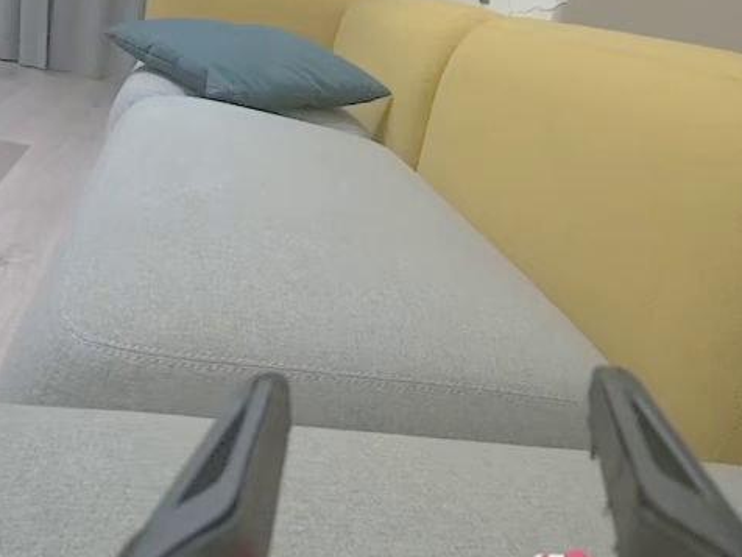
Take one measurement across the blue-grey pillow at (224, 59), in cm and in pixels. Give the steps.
True size ≈ 64.7 cm
Opposite edges: (109, 34), (388, 95)
Apparent size = √((388 - 109)² + (95 - 34)²) = 286 px
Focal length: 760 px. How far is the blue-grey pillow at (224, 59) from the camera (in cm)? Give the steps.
Depth = focal length × true size / apparent size = 760 × 64.7 / 286 = 171.9 cm
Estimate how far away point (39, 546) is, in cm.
30.5
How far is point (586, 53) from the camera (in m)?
1.092
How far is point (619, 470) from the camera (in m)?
0.090
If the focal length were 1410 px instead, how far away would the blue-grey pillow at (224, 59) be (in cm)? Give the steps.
Depth = focal length × true size / apparent size = 1410 × 64.7 / 286 = 319.0 cm
